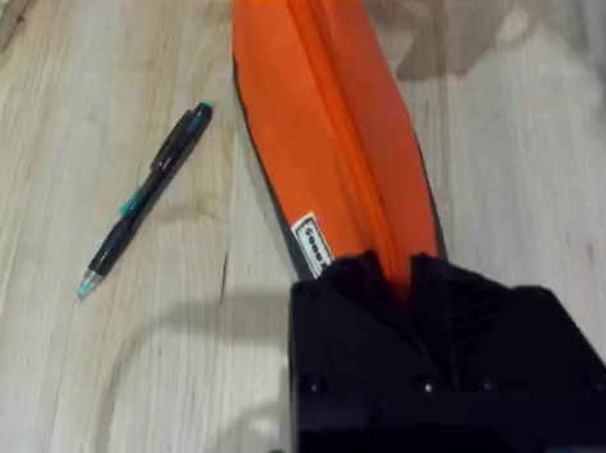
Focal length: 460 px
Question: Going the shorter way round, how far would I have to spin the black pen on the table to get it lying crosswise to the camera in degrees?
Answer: 60

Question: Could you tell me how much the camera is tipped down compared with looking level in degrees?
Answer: 74

